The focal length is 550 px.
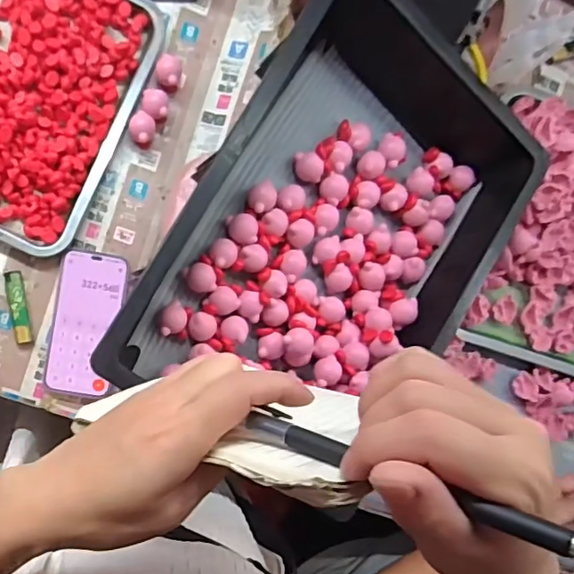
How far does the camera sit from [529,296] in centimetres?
77.6

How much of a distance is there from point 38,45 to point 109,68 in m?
0.080

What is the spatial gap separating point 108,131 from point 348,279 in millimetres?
315

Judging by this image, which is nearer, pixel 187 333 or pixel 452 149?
pixel 187 333

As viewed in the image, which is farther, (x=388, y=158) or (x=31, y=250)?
(x=388, y=158)

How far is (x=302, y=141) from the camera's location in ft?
2.120

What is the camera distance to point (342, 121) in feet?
2.210

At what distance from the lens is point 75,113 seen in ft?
2.030

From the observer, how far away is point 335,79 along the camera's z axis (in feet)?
2.222

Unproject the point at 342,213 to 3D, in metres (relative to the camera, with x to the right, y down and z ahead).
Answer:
(0.049, -0.074, 0.663)

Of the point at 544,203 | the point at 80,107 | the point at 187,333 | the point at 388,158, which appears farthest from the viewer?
the point at 544,203

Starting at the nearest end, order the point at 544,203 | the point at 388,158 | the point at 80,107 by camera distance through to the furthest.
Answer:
the point at 80,107 < the point at 388,158 < the point at 544,203

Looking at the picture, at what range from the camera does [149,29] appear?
0.668 metres

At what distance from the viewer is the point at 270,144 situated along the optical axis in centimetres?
62.2

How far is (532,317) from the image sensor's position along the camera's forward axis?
76.9 centimetres

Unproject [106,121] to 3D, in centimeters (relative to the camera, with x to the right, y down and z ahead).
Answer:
(-20.9, -18.2, 62.5)

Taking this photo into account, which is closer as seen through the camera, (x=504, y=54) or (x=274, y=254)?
(x=274, y=254)

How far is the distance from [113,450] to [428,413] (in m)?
0.122

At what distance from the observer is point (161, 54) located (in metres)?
0.665

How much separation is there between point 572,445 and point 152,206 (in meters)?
0.612

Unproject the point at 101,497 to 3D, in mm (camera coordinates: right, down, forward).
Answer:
(-77, 87, 206)

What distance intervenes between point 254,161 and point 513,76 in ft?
1.122

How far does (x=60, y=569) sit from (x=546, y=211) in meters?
0.677
